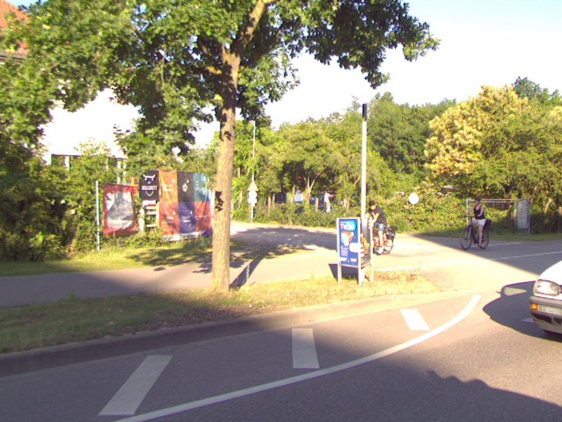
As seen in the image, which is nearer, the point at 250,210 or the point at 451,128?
the point at 451,128

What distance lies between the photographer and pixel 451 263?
46.3 feet

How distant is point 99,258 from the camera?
1386 cm

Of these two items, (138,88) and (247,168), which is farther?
(247,168)

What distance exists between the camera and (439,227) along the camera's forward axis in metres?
30.0

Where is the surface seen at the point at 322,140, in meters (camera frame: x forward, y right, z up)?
(37.61, 2.78, 4.48)

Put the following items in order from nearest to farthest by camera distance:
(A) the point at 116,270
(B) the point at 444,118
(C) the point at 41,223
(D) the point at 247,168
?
(A) the point at 116,270 < (C) the point at 41,223 < (B) the point at 444,118 < (D) the point at 247,168

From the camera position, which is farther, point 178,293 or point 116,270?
point 116,270

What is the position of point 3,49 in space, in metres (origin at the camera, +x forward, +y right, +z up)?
(6.86, -3.28, 1.85)

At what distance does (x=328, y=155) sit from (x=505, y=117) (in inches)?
463

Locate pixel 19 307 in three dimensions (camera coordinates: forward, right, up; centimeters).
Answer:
(781, -350, -124)

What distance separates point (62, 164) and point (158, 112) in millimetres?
13865

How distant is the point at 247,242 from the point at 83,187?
21.4 feet

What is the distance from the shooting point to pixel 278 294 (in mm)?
8806

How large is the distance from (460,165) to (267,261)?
22.8 metres

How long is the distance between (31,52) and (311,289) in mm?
5396

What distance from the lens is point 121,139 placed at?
719 cm

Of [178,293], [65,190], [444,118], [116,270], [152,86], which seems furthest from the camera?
[444,118]

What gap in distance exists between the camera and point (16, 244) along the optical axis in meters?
13.7

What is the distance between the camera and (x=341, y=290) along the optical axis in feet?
29.2

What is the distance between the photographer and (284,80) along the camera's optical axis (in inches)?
341

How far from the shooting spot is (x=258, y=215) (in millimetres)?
43289

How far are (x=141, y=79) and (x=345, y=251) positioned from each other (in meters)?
4.81
